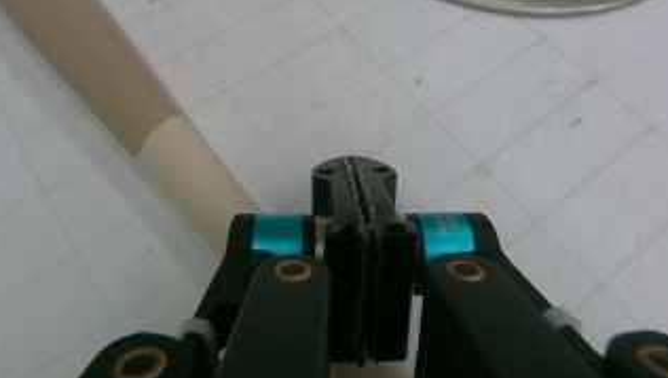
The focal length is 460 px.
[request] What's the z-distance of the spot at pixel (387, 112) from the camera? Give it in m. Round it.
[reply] around 0.13 m
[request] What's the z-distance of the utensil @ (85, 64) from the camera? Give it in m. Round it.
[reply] around 0.11 m
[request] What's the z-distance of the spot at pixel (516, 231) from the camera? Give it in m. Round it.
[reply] around 0.12 m
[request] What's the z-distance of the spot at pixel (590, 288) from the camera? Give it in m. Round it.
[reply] around 0.11 m
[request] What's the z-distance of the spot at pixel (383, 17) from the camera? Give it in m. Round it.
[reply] around 0.14 m
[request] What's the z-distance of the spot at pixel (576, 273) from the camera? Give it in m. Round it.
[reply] around 0.11 m
